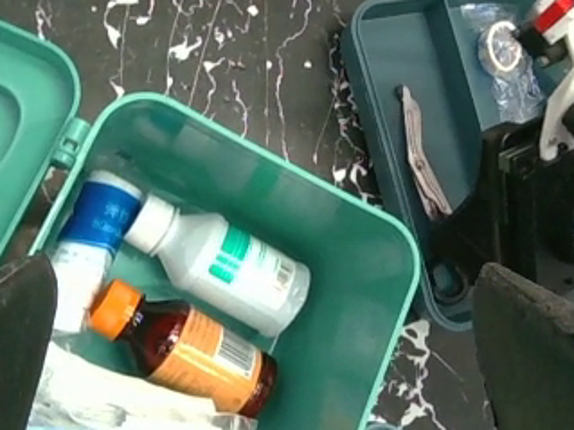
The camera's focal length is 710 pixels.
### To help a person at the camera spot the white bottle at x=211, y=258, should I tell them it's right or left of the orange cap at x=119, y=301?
Right

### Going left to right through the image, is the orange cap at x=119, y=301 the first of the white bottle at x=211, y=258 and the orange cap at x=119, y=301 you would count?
Yes

